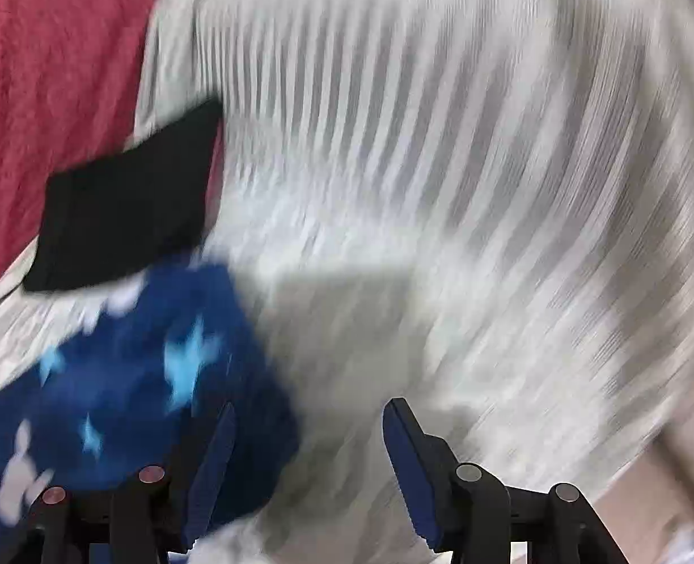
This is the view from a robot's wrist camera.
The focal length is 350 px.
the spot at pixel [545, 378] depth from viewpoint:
164 millimetres
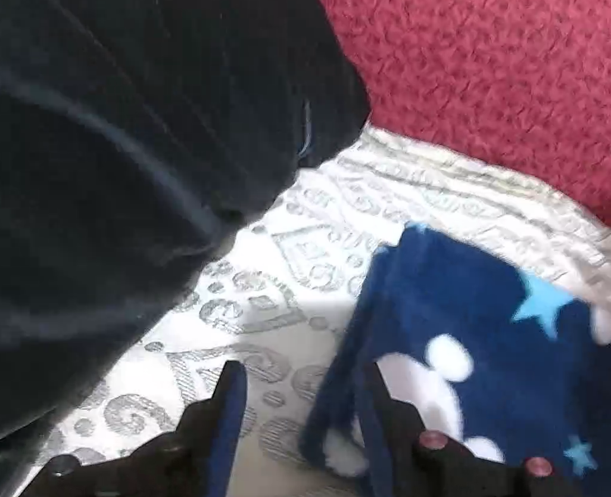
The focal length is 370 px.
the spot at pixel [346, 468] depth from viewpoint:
153 millimetres
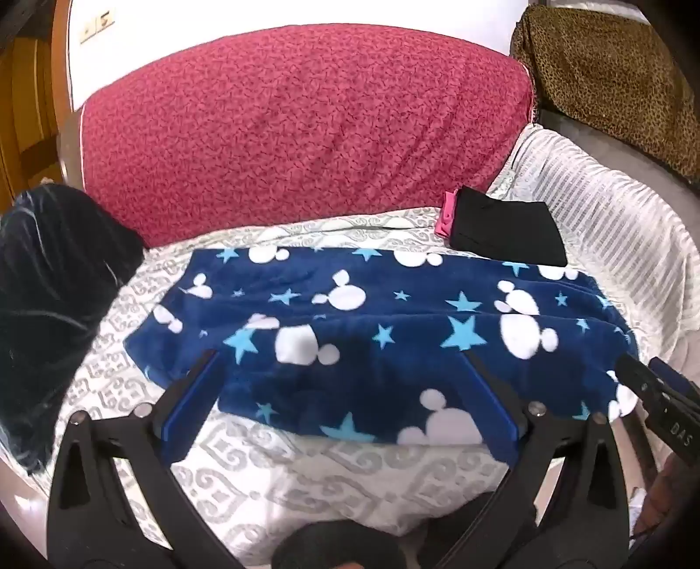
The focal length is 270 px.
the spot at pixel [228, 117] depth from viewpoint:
440 millimetres
